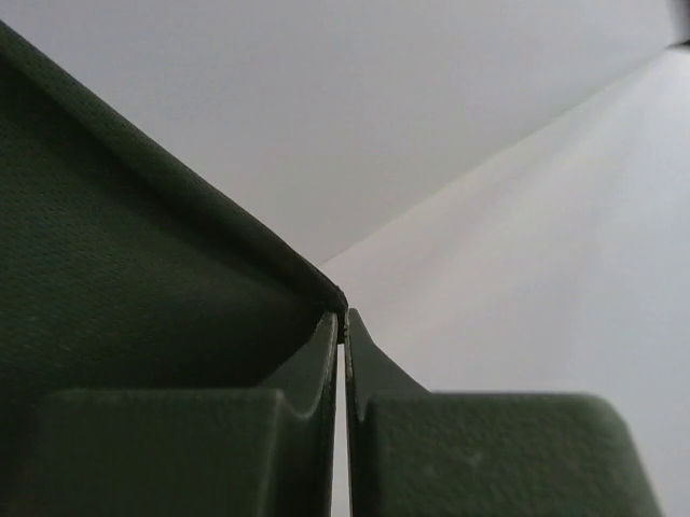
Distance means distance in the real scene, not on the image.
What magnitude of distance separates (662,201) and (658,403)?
0.242 metres

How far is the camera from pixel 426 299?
1.851ft

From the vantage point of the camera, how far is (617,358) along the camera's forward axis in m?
0.401

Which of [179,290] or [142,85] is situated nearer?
[179,290]

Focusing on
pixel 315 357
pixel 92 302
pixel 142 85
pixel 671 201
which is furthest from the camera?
pixel 142 85

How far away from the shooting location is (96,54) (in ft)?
1.739

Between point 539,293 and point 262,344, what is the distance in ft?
1.312

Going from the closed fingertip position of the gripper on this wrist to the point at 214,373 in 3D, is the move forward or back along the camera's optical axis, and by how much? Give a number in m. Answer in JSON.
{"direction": "forward", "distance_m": 0.027}

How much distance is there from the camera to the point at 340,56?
21.10 inches

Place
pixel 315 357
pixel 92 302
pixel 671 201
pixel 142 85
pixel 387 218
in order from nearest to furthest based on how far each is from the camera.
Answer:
pixel 315 357 → pixel 92 302 → pixel 671 201 → pixel 142 85 → pixel 387 218

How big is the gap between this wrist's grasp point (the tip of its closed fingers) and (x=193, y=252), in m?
0.062

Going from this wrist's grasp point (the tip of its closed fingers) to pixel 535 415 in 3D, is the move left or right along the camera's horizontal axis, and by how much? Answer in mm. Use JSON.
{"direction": "right", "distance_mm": 16}

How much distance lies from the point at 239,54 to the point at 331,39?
0.385 ft

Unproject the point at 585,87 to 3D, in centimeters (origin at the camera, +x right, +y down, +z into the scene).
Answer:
(32.7, -23.9, 56.9)

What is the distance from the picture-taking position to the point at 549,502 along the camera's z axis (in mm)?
29

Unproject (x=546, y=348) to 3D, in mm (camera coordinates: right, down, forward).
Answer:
(210, 89, 440)

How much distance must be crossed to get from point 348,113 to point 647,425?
0.482m

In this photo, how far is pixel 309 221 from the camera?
68.7 centimetres

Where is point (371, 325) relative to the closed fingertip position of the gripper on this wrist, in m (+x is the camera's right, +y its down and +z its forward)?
(0.038, 0.067, 0.439)

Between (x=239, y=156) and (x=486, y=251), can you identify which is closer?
(x=486, y=251)

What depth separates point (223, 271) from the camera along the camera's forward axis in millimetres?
166

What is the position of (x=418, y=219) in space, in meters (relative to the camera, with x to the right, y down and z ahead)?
(0.117, -0.071, 0.677)

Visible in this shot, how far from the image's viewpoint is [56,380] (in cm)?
15.4

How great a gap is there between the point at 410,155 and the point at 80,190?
20.87 inches

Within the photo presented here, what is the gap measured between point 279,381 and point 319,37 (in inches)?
21.02

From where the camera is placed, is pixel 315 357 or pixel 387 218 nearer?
pixel 315 357

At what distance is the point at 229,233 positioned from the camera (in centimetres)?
16.0
